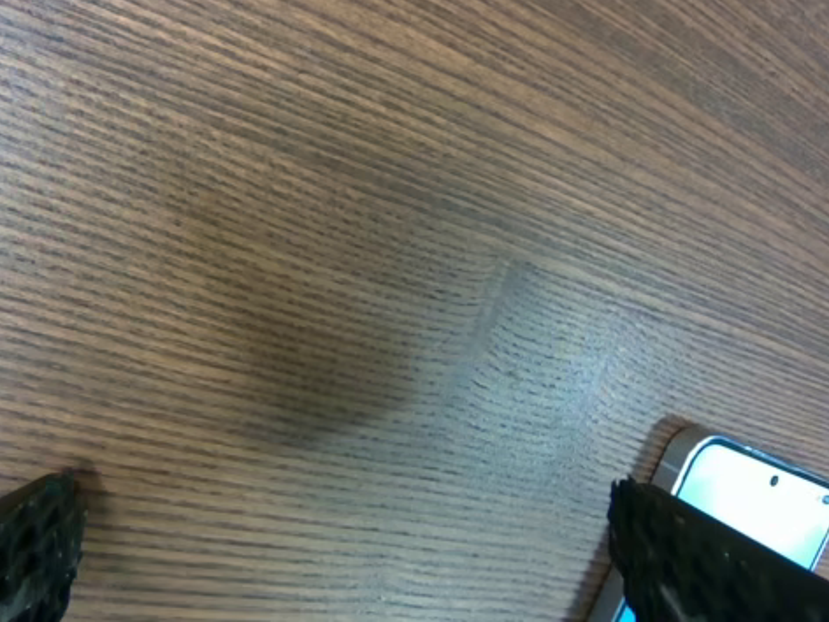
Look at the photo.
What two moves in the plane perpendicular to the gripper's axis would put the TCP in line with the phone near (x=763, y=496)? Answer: Go 11.4 centimetres right and 4.4 centimetres down.
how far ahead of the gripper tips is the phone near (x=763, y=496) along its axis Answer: Approximately 4.8 centimetres.
